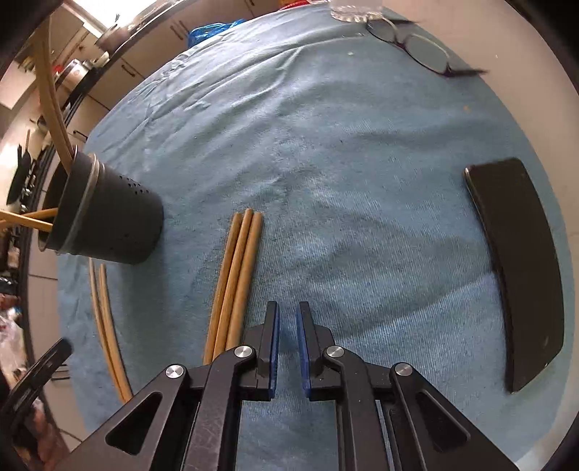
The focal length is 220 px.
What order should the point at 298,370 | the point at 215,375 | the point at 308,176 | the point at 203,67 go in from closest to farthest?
the point at 215,375 → the point at 298,370 → the point at 308,176 → the point at 203,67

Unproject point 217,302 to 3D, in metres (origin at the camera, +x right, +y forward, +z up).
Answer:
(-0.045, 0.140, -0.034)

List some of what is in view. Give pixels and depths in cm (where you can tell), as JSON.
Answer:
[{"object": "holder", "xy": [105, 217], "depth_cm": 11.6}, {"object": "black phone", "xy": [521, 268]}, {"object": "clear jug", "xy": [356, 9]}]

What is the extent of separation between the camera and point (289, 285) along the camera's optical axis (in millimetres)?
132

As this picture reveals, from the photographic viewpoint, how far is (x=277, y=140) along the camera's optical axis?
0.507 ft

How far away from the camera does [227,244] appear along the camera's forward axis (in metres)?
0.147

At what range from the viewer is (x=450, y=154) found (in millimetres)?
115

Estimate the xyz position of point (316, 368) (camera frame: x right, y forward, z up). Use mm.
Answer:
(12, 75, -44)

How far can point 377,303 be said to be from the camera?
115 mm

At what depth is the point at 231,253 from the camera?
145 mm

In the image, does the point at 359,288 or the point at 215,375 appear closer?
the point at 215,375

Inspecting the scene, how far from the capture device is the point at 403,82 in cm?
13.3

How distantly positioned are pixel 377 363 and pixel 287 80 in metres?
0.238

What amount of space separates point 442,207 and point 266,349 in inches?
5.06

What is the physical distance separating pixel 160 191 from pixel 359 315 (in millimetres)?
197

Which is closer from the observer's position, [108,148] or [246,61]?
[246,61]

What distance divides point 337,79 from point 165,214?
0.640 feet

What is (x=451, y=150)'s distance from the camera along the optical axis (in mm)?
115
